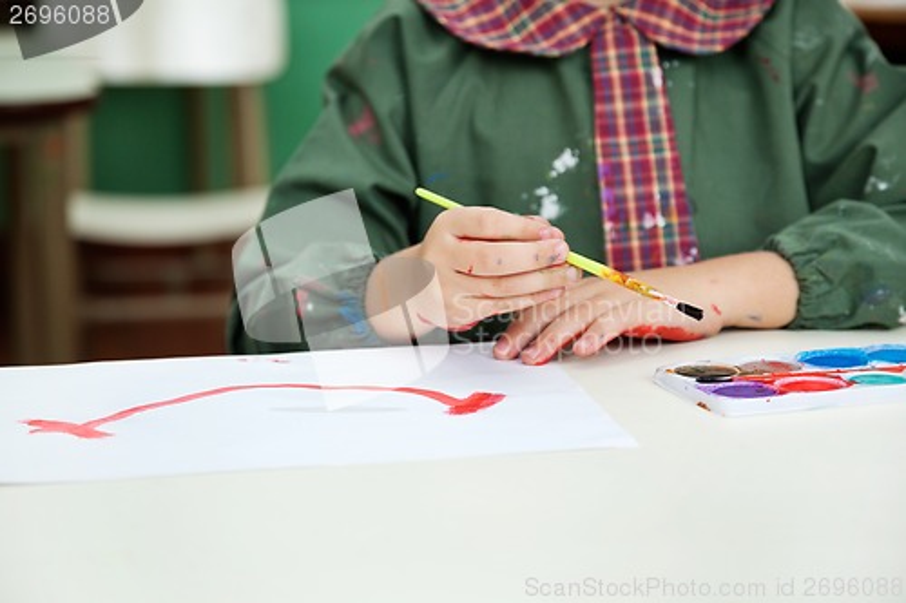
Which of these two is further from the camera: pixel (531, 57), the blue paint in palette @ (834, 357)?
pixel (531, 57)

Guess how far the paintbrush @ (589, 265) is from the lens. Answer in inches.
34.4in

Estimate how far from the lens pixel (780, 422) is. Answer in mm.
790mm

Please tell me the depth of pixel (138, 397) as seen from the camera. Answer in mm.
842mm

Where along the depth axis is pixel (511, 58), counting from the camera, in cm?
113.8cm

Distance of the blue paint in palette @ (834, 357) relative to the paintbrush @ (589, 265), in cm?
12.4cm

